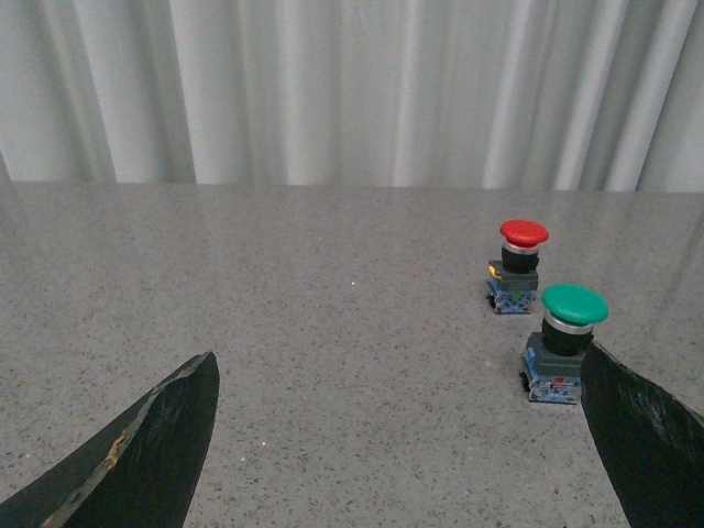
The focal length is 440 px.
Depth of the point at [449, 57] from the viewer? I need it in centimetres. Approximately 60 centimetres
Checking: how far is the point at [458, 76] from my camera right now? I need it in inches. Approximately 24 inches
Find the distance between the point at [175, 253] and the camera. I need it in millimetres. Approximately 477 millimetres
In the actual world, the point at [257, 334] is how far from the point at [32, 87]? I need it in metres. Approximately 0.58 metres
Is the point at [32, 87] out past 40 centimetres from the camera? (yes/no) Yes
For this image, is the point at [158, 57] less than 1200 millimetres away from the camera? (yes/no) Yes
